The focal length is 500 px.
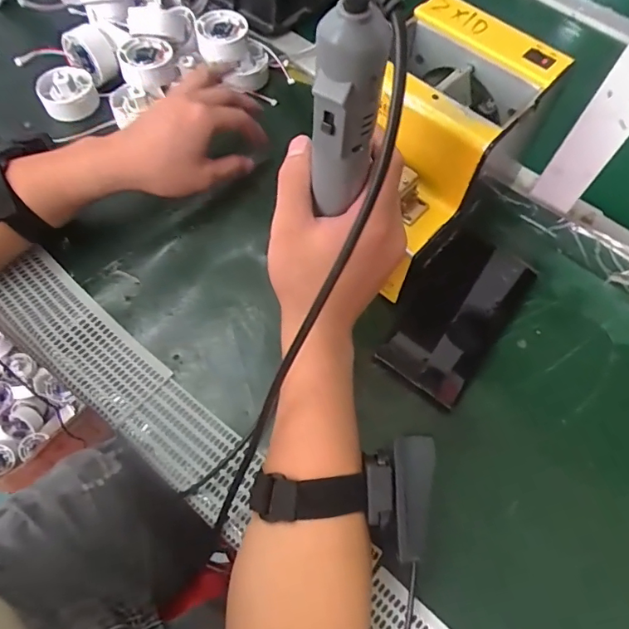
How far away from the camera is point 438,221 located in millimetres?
384

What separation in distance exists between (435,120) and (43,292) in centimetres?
33.9

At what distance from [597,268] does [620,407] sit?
13.0 centimetres

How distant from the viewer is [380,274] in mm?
314

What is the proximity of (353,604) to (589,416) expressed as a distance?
9.66 inches

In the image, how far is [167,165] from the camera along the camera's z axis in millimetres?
403

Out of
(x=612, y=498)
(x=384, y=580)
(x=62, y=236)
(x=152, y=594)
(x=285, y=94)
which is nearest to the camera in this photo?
(x=384, y=580)

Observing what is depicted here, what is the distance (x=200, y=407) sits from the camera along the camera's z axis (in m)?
0.383

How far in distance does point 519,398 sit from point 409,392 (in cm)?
8.6

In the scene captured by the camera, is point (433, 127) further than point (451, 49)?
No

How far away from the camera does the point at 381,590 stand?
33.2 cm

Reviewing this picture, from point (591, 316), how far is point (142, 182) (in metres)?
0.402

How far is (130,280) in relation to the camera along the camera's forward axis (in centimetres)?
42.6

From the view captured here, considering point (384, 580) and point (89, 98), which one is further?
point (89, 98)

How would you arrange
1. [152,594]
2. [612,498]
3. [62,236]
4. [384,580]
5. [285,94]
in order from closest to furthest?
1. [384,580]
2. [612,498]
3. [62,236]
4. [152,594]
5. [285,94]

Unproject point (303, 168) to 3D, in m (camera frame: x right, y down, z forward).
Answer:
(-0.007, -0.088, 0.302)

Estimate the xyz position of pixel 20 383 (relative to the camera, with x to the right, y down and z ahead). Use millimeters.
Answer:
(-551, 130, 941)

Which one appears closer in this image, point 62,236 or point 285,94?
point 62,236

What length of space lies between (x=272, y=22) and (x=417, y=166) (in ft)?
1.214

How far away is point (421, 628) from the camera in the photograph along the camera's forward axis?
32.4cm

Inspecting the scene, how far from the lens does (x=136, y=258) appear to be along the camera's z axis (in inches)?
17.34

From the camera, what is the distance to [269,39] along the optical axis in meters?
0.624

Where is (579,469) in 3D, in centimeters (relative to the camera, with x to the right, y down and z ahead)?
(19.9, 11.6, 37.7)
